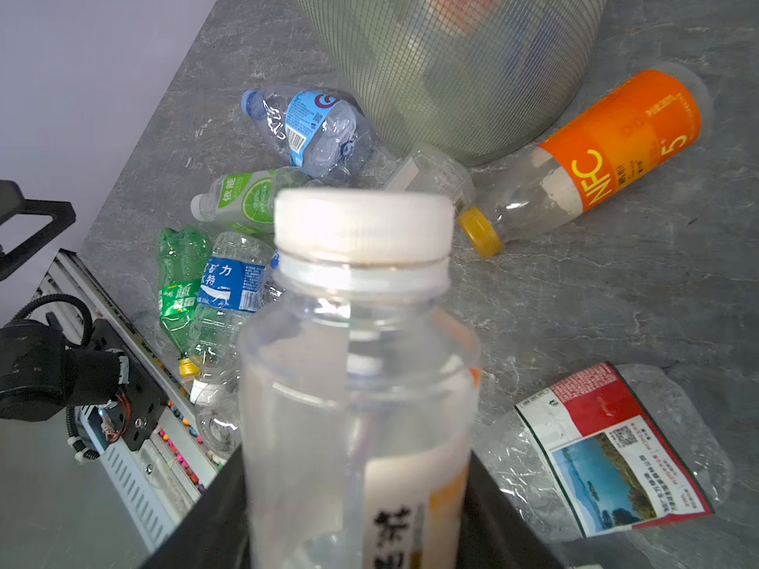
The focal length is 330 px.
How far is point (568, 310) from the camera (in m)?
0.25
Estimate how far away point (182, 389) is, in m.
0.39
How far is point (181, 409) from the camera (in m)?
0.38
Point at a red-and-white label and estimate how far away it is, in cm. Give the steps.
Pixel: (627, 482)
Edge pixels: (561, 487), (660, 433)
Size in pixels = √((660 - 561)² + (487 - 433)²) = 113 px
Actual size ≈ 6.4 cm
Depth = focal length · actual size / size in pixels = 330 · 6.4 / 113 = 18.7 cm
